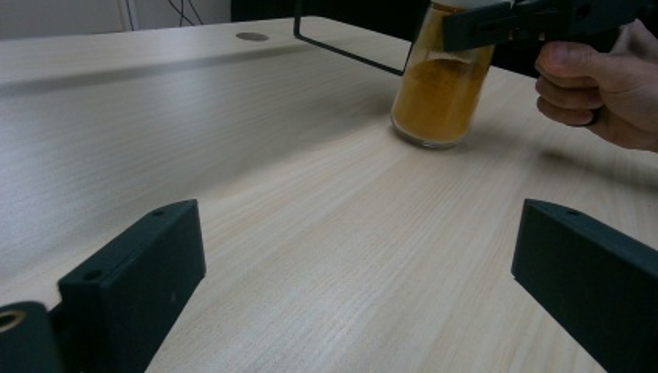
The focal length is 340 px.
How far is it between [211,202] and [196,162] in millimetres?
55

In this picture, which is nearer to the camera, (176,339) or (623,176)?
(176,339)

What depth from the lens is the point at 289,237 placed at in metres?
0.213

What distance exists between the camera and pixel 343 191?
0.263m

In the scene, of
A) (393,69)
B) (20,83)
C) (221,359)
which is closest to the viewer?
(221,359)

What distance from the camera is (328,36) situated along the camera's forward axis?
71.1 cm

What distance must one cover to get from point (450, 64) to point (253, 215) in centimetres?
21.6

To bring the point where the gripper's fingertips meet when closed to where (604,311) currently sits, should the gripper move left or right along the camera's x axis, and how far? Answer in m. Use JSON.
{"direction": "right", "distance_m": 0.045}

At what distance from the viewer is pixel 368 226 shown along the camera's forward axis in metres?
0.233

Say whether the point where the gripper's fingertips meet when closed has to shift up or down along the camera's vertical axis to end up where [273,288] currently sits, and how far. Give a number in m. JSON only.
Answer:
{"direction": "down", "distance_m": 0.046}

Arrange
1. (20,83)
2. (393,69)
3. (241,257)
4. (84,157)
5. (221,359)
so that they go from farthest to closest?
(393,69), (20,83), (84,157), (241,257), (221,359)

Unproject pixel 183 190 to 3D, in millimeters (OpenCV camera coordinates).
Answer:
(-103, 2, 238)

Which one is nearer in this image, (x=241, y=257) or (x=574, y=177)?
(x=241, y=257)

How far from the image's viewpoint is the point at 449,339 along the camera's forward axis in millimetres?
167

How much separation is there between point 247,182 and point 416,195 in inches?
5.31

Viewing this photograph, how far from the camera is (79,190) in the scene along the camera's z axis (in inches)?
8.75

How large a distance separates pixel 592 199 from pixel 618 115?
0.077 metres

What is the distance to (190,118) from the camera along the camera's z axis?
0.328 meters

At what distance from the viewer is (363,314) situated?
17.2 centimetres

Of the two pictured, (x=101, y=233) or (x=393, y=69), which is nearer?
(x=101, y=233)

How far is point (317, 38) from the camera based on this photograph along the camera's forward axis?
68.7 centimetres

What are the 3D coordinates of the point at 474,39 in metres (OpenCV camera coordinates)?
(0.121, -0.123, 0.280)

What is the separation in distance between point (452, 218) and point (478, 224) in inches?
0.79

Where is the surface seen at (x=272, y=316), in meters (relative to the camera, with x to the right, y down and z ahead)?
(-0.028, 0.063, 0.165)

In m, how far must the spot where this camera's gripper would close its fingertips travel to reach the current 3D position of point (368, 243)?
0.110

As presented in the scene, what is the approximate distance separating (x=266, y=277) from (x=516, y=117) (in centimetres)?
44.6

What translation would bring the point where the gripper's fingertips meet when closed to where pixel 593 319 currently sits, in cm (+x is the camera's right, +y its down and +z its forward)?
(4.5, 2.0, -4.4)
